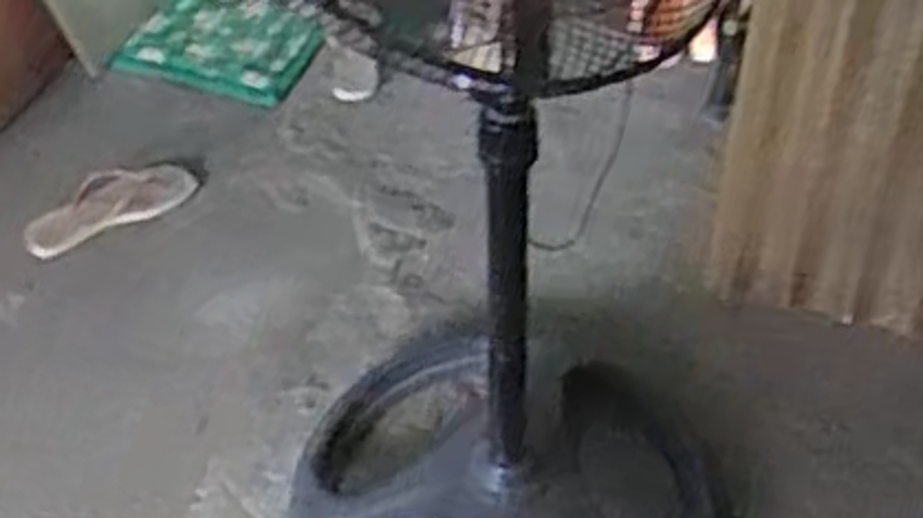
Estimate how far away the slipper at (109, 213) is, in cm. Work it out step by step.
Opposite edges: (22, 239), (195, 172)
True span across the line of sight ≈ 27.0 cm
Span in the image = √((195 − 22)² + (239 − 172)²) = 186 px
Focal length ≈ 1300 px
Depth = focal length × true span / span in the image = 1300 × 27.0 / 186 = 188.7 cm
